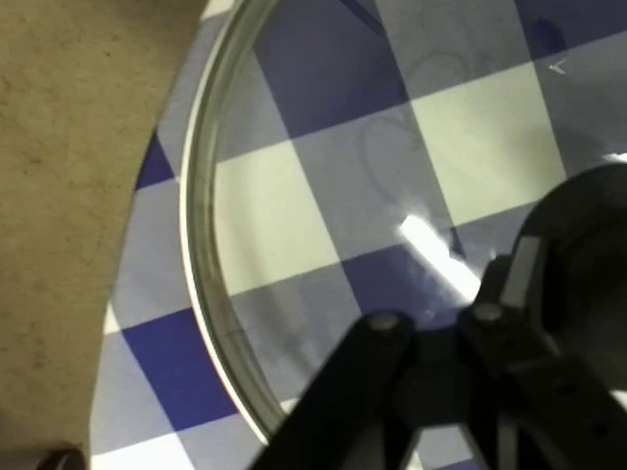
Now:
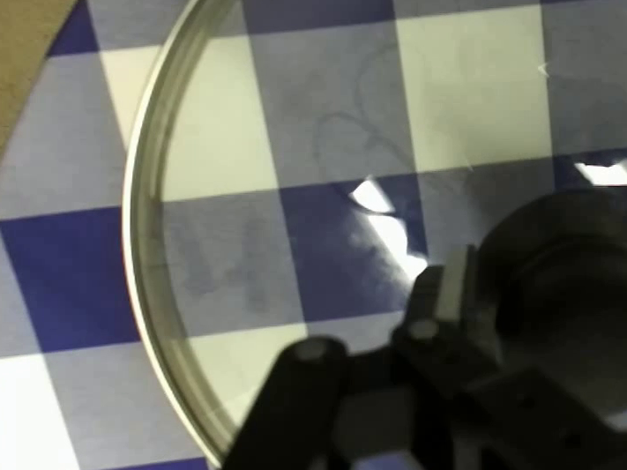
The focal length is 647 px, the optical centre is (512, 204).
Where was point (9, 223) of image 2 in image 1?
[130, 330]
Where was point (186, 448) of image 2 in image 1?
out of view
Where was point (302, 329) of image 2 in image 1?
hidden
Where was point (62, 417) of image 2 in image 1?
out of view
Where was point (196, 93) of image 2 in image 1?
[257, 195]
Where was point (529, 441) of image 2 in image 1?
on the gripper
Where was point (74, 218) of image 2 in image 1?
[180, 316]
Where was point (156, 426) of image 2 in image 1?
out of view
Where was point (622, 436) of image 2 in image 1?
on the gripper
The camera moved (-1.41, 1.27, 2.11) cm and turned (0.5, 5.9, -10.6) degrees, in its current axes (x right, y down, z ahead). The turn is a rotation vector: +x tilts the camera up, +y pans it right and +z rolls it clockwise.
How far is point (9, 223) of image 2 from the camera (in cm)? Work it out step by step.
Match in image 1: (130, 330)
Lens distortion: small
With the camera's turn undone = (130, 330) rotated by (-0.5, -5.9, 10.6) degrees = (15, 261)
Disparity in y = 261 - 223 = 38 px
Pixels from centre = 261 - 204 = 57 px
Depth = (focal length × move down - pixels from centre × move ahead) / disparity = (647 × 1.27 - 57 × 2.11) / 38 = (821.69 - 120.27) / 38 = 701.42 / 38 = 18.5 cm
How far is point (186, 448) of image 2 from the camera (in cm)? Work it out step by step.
Match in image 1: out of view, so can't triangulate
Estimated depth ≈ 21.4 cm
